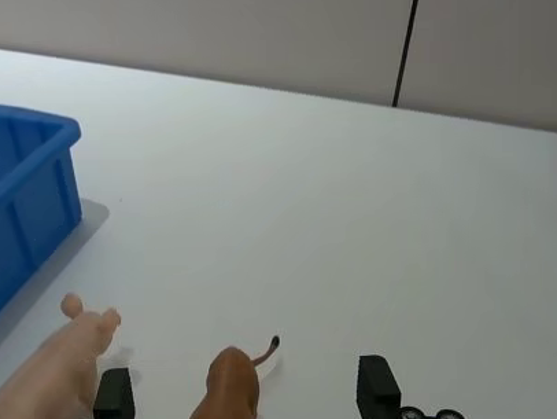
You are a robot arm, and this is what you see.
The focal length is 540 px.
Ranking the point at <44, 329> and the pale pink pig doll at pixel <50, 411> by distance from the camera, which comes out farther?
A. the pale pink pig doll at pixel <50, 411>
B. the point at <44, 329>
B
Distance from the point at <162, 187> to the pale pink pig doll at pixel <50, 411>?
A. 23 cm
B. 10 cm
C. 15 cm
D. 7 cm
A
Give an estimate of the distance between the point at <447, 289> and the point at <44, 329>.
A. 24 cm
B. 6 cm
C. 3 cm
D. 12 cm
A
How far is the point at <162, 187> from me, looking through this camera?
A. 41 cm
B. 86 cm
A
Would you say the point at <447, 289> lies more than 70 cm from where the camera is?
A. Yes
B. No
B
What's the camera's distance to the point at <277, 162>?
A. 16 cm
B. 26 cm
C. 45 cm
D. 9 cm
C
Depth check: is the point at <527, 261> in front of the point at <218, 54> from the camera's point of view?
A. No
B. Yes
B
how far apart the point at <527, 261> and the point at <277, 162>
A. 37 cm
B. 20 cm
B
